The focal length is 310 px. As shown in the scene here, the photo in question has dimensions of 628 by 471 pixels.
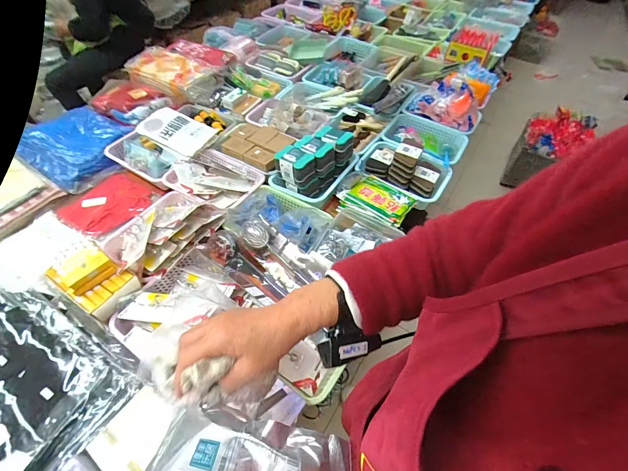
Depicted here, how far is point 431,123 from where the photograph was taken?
4.226 feet

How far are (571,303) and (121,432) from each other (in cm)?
75.8

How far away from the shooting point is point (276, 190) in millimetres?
1048

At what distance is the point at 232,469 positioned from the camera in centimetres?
25.8

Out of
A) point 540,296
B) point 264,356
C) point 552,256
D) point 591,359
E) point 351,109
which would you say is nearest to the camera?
point 591,359

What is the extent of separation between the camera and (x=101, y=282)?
0.776 metres

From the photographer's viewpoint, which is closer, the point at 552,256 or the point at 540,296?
the point at 540,296

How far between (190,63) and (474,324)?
175.2 centimetres

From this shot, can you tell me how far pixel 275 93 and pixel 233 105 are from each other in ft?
0.830

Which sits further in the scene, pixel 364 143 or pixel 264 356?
pixel 364 143

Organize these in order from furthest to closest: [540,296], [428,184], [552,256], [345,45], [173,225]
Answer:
[345,45]
[428,184]
[173,225]
[552,256]
[540,296]

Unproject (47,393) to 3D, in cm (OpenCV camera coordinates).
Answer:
(-52.1, 30.8, 60.6)

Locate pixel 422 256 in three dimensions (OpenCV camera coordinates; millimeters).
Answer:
(117, 22, 333)

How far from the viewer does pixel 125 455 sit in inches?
22.72

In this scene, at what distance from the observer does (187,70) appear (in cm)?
152.3

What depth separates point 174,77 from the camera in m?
1.462

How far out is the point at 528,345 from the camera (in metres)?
0.174

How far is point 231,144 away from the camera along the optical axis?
1171mm

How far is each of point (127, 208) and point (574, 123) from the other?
7.279 ft

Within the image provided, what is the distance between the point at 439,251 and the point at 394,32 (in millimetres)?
2028

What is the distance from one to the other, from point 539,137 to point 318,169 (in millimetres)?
1367

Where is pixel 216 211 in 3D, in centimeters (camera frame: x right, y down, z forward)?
(-30.9, -7.6, 98.6)

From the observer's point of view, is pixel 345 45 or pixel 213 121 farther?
pixel 345 45
